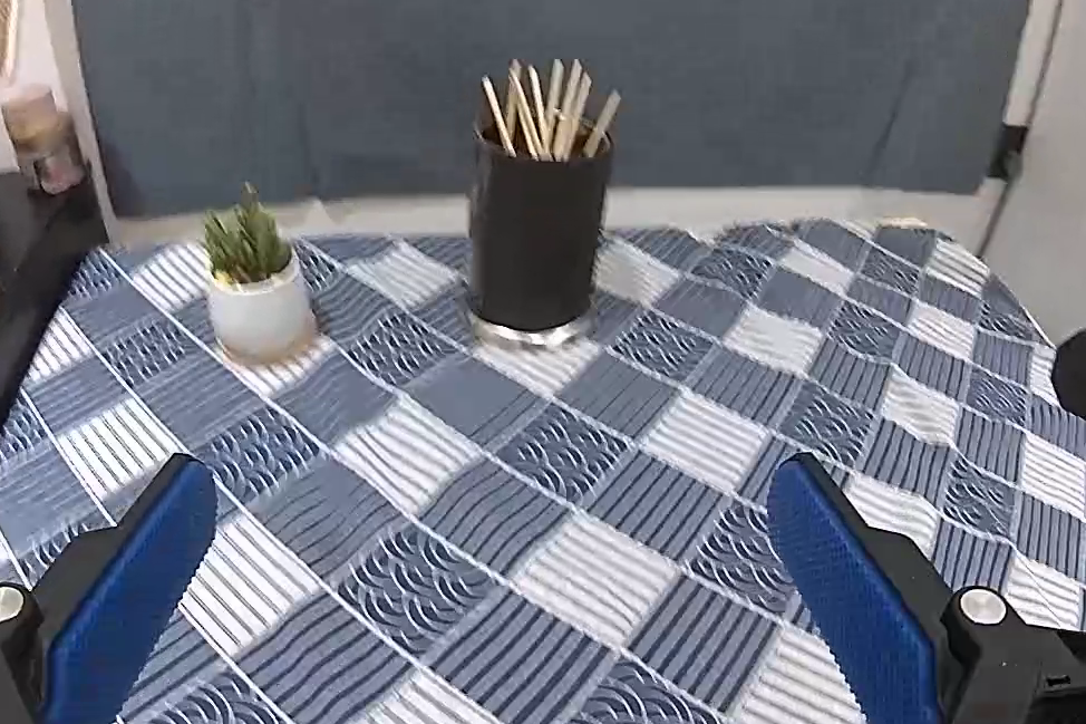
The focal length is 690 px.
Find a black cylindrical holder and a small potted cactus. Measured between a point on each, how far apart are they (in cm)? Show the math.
Black cylindrical holder: pixel (536, 213), depth ≈ 48.6 cm
Small potted cactus: pixel (258, 299), depth ≈ 47.5 cm
Gap across the image ≈ 20.9 cm
Depth gap = 48.6 - 47.5 = 1.1 cm
Straight-line distance = sqrt(gap across the image^2 + depth gap^2) = sqrt(20.9^2 + 1.1^2) = 20.9 cm
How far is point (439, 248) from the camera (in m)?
0.663
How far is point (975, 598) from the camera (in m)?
0.063
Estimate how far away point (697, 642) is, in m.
0.336
